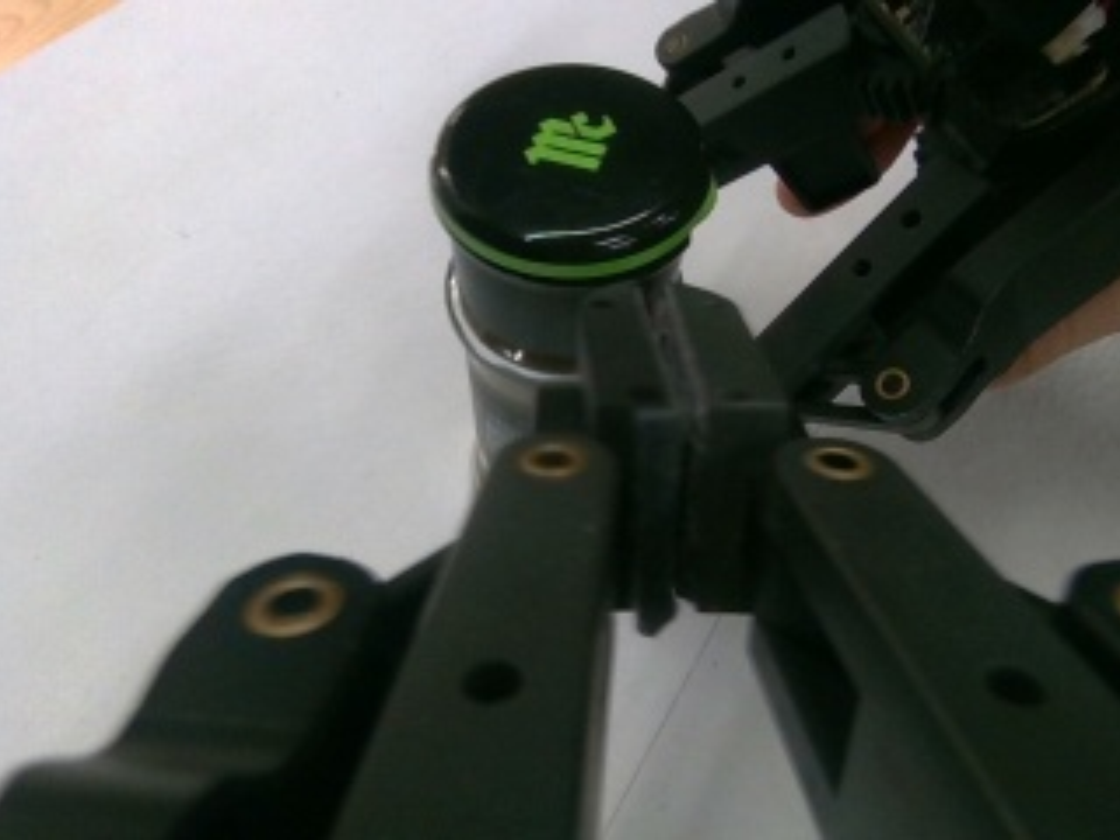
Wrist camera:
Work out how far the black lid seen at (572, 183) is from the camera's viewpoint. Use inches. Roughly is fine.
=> Around 4 in.
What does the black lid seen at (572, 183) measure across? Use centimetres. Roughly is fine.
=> About 4 cm, judging by the image.
